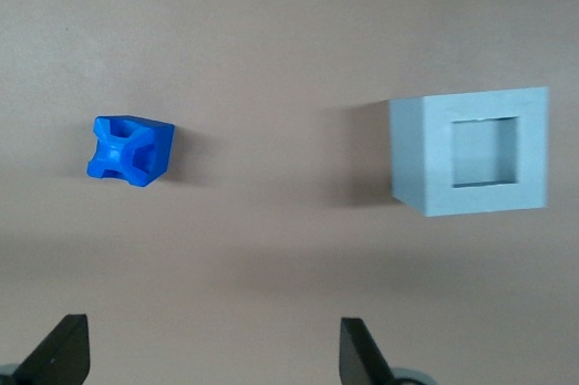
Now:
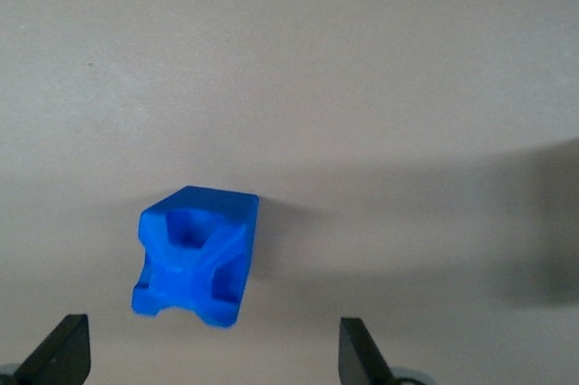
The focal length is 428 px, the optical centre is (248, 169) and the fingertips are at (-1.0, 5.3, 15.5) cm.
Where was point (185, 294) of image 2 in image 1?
[117, 163]
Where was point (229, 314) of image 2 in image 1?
[144, 179]
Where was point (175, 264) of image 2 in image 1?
[113, 144]
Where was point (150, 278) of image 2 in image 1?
[98, 154]
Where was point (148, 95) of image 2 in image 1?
[105, 53]
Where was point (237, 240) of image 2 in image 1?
[150, 134]
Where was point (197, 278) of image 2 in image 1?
[124, 154]
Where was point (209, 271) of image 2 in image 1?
[132, 150]
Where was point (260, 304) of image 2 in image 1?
[171, 203]
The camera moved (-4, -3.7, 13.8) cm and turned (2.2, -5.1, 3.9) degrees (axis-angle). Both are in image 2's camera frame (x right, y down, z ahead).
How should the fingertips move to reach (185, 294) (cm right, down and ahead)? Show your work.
Match in image 1: (117, 163)
Lens distortion: small
Corrected for the turn = (117, 163) rotated by (-2.2, 5.1, -3.9) degrees = (158, 187)
Parallax in y = 187 - 294 = -107 px
Pixels from centre = 187 - 169 = 18 px
Depth = (focal length · move down - pixels from centre · move ahead) / parallax = (428 · (-3.7) - 18 · 13.8) / (-107) = (-1583.6 - 248.4) / (-107) = -1832 / (-107) = 17.1 cm
Right of the camera = (x - centre x) · depth / focal length = (185 - 248) · 17.1 / 428 = -2.5 cm
Down from the camera = (y - centre y) · depth / focal length = (294 - 169) · 17.1 / 428 = 5.0 cm
From the fingertips = (right, down, depth) - fingertips = (-2.5, 5.0, 17.1) - (-1.0, 5.3, 15.5) = (-1.5, -0.3, 1.6) cm
Would the fingertips close on that exact spot? no
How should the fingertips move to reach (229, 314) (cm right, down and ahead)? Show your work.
Match in image 1: (144, 179)
Lens distortion: small
Corrected for the turn = (144, 179) rotated by (-2.2, 5.1, -3.9) degrees = (185, 201)
Parallax in y = 201 - 314 = -113 px
Pixels from centre = 201 - 169 = 32 px
Depth = (focal length · move down - pixels from centre · move ahead) / parallax = (428 · (-3.7) - 32 · 13.8) / (-113) = (-1583.6 - 441.6) / (-113) = -2025.2 / (-113) = 17.9 cm
Right of the camera = (x - centre x) · depth / focal length = (229 - 248) · 17.9 / 428 = -0.8 cm
Down from the camera = (y - centre y) · depth / focal length = (314 - 169) · 17.9 / 428 = 6.1 cm
From the fingertips = (right, down, depth) - fingertips = (-0.8, 6.1, 17.9) - (-1.0, 5.3, 15.5) = (0.2, 0.8, 2.4) cm
Would the fingertips close on that exact spot? no
